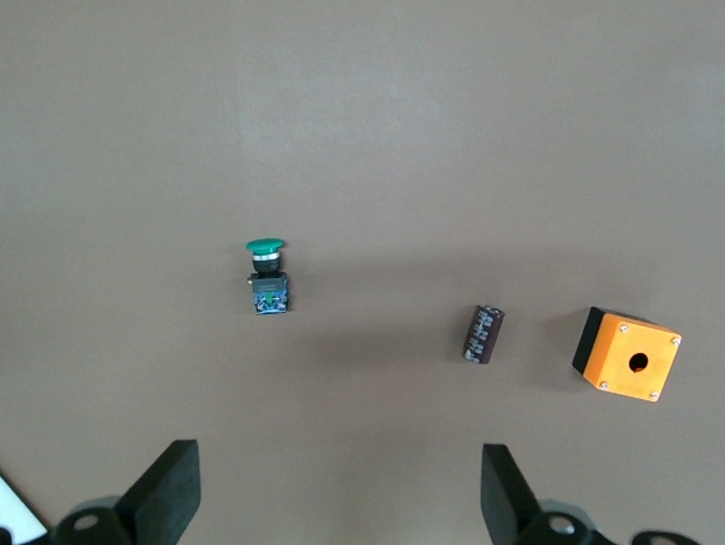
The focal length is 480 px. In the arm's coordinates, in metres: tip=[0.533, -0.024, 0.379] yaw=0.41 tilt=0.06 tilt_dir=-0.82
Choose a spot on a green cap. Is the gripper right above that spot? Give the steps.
Green cap: pixel (264, 246)
Where the gripper would land: (356, 274)
Gap right in the picture: about -0.095 m
Gap up in the picture: about 0.036 m
Picture right, in the arm's axes = (cos(yaw), sin(yaw)) = (cos(0.41), sin(0.41)) = (0.917, 0.399)
Picture up, in the arm's axes = (-sin(yaw), cos(yaw)) = (-0.399, 0.917)
Move = gap right * picture right + gap up * picture up = -0.095 * (0.917, 0.399) + 0.036 * (-0.399, 0.917) = (-0.101, -0.005) m
Target = tip + move = (0.533, -0.024) + (-0.101, -0.005) = (0.432, -0.029) m
Length of the move = sqrt((-0.101)^2 + (-0.005)^2) = 0.101 m
Lined up (within 0.02 m)? 0.101 >= 0.02, so no
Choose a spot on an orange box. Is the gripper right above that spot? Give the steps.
Orange box: pixel (627, 352)
Where the gripper would land: (356, 274)
Gap right in the picture: about 0.282 m
Gap up in the picture: about -0.078 m
Picture right, in the arm's axes = (cos(yaw), sin(yaw)) = (cos(0.41), sin(0.41)) = (0.917, 0.399)
Picture up, in the arm's axes = (-sin(yaw), cos(yaw)) = (-0.399, 0.917)
Move = gap right * picture right + gap up * picture up = 0.282 * (0.917, 0.399) + (-0.078) * (-0.399, 0.917) = (0.290, 0.041) m
Target = tip + move = (0.533, -0.024) + (0.290, 0.041) = (0.823, 0.017) m
Length of the move = sqrt(0.290^2 + 0.041^2) = 0.293 m
Lined up (within 0.02 m)? 0.293 >= 0.02, so no
